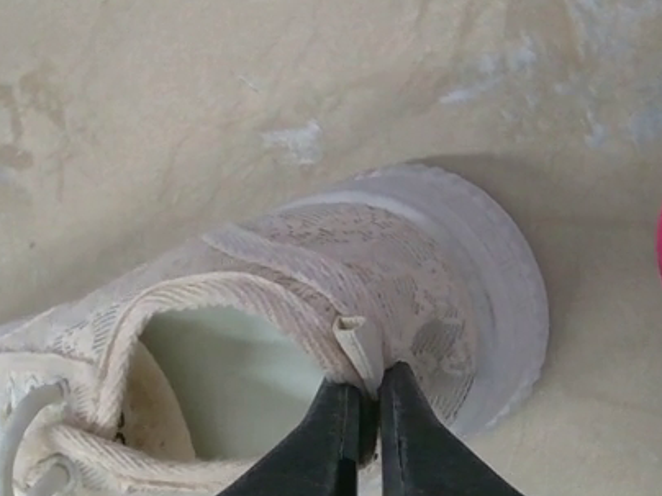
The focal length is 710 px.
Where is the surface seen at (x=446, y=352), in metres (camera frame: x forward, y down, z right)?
(0.159, 0.024, 0.026)

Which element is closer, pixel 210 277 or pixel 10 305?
pixel 210 277

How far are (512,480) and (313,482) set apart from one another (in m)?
0.133

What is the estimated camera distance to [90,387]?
169 millimetres

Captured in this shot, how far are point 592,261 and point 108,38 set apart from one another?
175 mm

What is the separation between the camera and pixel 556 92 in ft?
0.614

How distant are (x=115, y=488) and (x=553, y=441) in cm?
11.5

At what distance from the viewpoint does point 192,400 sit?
0.181 metres

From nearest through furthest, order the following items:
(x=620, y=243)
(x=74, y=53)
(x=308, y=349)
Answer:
(x=308, y=349) < (x=620, y=243) < (x=74, y=53)

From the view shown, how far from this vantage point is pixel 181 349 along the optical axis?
0.585 ft

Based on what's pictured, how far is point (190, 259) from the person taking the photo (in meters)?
0.161

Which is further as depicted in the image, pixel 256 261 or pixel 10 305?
pixel 10 305

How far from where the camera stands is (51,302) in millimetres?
272

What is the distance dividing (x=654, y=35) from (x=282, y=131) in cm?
10.8

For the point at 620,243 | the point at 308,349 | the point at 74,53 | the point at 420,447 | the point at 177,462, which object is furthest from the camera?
the point at 74,53

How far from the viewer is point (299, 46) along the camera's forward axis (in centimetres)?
21.9

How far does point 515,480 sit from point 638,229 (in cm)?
7.8

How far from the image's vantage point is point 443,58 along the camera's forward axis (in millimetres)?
200

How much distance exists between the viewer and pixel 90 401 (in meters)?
0.169

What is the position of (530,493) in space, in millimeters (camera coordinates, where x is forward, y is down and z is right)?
(196, 71, 57)

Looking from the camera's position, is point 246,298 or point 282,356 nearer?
point 246,298

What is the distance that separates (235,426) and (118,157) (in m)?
0.116

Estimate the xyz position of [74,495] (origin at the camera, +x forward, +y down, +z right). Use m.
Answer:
(0.173, 0.060, -0.062)
